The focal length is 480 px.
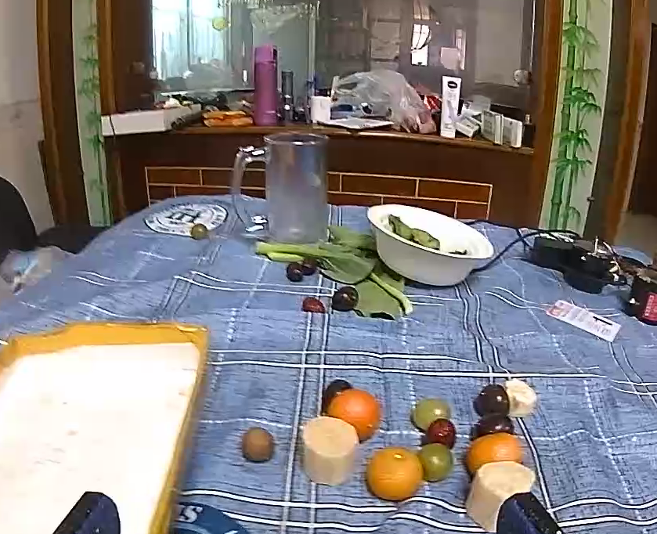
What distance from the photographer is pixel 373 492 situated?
0.26 m

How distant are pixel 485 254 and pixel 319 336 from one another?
0.23 metres

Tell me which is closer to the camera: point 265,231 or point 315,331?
point 315,331

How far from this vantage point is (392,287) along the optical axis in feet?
1.67

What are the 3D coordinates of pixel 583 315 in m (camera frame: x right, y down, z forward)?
(0.297, 0.044, 0.503)

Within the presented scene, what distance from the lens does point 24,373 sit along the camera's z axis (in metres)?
0.35

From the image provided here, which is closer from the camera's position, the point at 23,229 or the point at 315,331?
the point at 315,331

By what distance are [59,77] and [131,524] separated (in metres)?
1.56

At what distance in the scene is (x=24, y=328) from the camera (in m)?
0.40

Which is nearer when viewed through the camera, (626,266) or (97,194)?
(626,266)

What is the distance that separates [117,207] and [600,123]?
149.9 cm

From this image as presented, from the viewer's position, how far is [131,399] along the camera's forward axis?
33.3cm

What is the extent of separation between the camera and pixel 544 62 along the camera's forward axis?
1082mm

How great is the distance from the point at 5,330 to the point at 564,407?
52.0cm

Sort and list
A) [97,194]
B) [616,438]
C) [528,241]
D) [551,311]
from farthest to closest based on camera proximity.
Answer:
[97,194] > [528,241] > [551,311] > [616,438]

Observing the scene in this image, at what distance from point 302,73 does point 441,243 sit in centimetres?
94.8

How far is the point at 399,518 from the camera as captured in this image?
0.24 m

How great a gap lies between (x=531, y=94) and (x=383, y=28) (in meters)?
0.44

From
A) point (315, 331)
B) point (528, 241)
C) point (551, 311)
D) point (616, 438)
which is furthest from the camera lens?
point (528, 241)

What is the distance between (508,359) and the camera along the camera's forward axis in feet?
1.33

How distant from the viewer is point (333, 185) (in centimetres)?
124.7

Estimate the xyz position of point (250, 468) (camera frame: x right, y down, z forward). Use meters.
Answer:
(-0.048, 0.125, 0.278)

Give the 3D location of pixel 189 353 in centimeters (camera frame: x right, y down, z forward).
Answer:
(-10.8, 6.5, 35.9)
